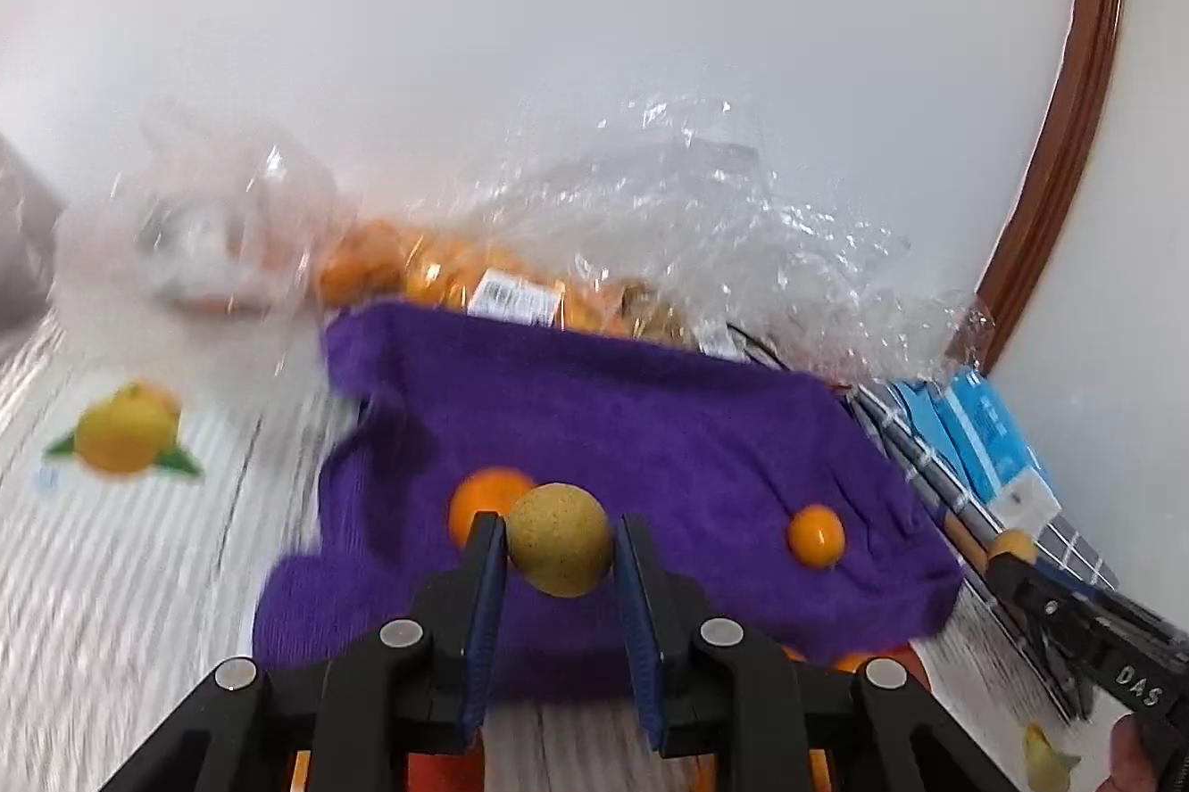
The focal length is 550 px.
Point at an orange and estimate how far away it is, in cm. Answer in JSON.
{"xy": [489, 489], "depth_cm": 21.5}
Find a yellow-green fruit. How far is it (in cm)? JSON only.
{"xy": [559, 533], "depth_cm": 11.1}
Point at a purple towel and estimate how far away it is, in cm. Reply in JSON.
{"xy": [712, 449], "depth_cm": 34.0}
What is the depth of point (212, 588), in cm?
16.8
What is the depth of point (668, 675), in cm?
7.1
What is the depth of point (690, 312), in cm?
41.5
